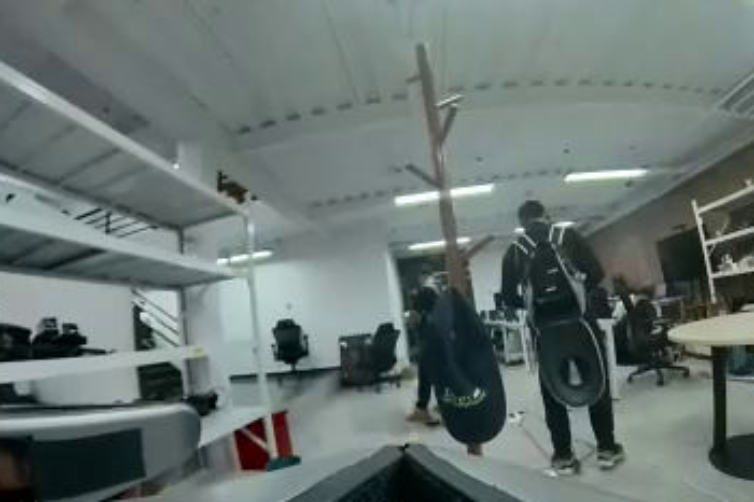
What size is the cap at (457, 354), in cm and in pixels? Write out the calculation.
True size ≈ 28.1 cm
Edges: (439, 295), (486, 443)
Size in pixels = √((486 - 439)² + (443 - 295)²) = 155 px
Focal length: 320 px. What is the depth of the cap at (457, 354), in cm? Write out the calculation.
Depth = focal length · true size / size in pixels = 320 · 28.1 / 155 = 58.0 cm
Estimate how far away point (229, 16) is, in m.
1.441
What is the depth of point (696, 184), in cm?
334.2
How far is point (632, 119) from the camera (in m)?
2.805
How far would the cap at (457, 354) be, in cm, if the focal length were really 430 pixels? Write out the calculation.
Depth = focal length · true size / size in pixels = 430 · 28.1 / 155 = 78.0 cm
